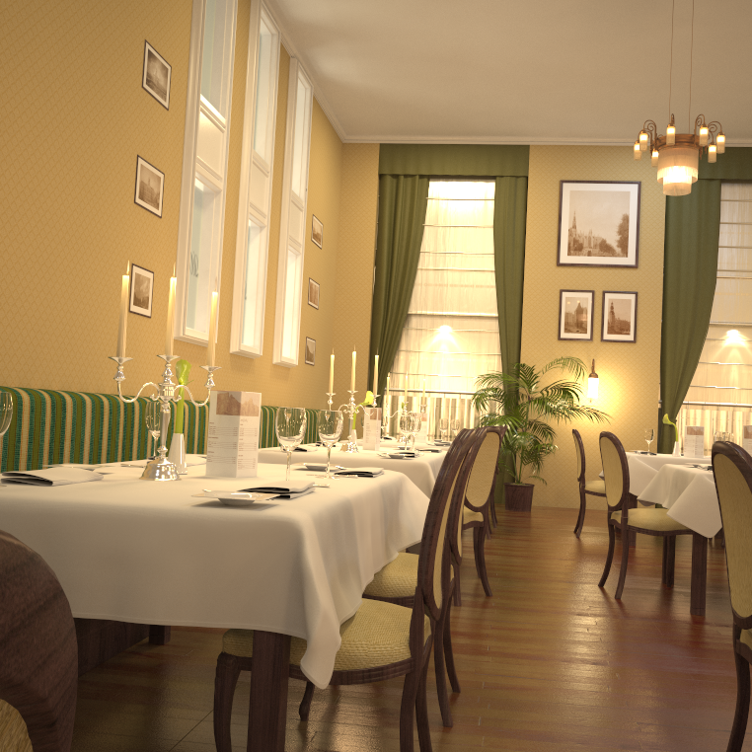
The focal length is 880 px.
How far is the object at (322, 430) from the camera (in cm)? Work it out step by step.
Edge pixels: (324, 410), (323, 445)
True size ≈ 23.5 cm
Size in the image = √((324 - 323)² + (445 - 410)²) = 35 px
Distance from the camera = focal length · true size / size in the image = 880 · 23.5 / 35 = 590.9 cm
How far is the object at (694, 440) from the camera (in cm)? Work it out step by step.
Edge pixels: (693, 426), (693, 457)
True size ≈ 27.6 cm
Size in the image = 457 - 426 = 31 px
Distance from the camera = focal length · true size / size in the image = 880 · 27.6 / 31 = 783.5 cm
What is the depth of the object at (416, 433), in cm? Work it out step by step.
Edge pixels: (418, 412), (415, 451)
True size ≈ 24.7 cm
Size in the image = √((418 - 415)² + (451 - 412)²) = 39 px
Distance from the camera = focal length · true size / size in the image = 880 · 24.7 / 39 = 557.3 cm
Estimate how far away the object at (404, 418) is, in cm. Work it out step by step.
Edge pixels: (404, 401), (403, 434)
True size ≈ 30.5 cm
Size in the image = √((404 - 403)² + (434 - 401)²) = 33 px
Distance from the camera = focal length · true size / size in the image = 880 · 30.5 / 33 = 813.3 cm
